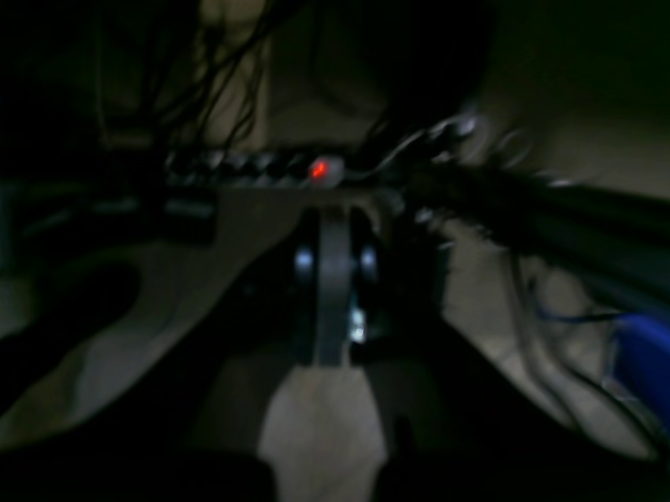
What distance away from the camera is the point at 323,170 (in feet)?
2.181

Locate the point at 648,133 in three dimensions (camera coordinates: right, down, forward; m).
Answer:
(0.597, -0.224, 0.733)

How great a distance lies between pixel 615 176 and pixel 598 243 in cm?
65.5

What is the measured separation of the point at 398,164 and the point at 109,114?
1.733 feet

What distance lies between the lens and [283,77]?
2.228 ft

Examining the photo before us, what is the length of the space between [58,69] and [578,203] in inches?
31.74

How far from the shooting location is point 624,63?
69.5 centimetres

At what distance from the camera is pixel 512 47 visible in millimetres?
680

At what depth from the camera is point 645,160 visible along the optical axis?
0.748 m

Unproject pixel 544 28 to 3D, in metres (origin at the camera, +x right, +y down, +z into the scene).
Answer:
(0.368, -0.392, 0.674)

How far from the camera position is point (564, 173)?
753 mm

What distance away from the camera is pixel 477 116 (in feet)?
2.327

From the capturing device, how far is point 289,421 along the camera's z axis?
0.828m

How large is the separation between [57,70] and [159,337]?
21.40 inches

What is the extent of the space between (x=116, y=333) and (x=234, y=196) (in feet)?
1.337

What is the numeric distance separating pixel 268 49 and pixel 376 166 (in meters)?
0.282

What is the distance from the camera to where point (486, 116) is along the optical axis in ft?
2.331

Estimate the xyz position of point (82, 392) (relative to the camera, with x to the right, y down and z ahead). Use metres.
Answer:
(-0.587, 0.330, 0.855)
